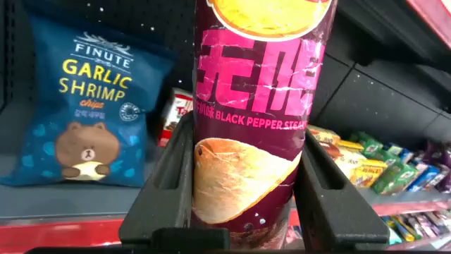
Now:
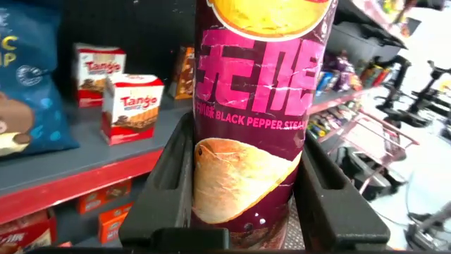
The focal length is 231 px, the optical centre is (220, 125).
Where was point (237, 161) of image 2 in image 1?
moved
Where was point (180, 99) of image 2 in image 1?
hidden
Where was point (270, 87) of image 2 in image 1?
moved
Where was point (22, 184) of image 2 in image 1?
[86, 216]
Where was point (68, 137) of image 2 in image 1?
[140, 176]
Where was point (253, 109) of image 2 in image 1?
moved
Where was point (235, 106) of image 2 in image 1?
moved
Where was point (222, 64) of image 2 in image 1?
moved
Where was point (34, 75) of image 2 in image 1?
[133, 113]
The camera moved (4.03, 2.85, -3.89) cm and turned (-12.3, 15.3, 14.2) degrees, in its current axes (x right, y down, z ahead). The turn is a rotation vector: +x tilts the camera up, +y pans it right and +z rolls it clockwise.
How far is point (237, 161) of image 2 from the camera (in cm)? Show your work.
Same point in image 1: it moved, so can't triangulate
Depth: about 8.6 cm
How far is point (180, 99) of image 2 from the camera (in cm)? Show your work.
Same point in image 1: hidden, so can't triangulate
Depth: about 65.6 cm
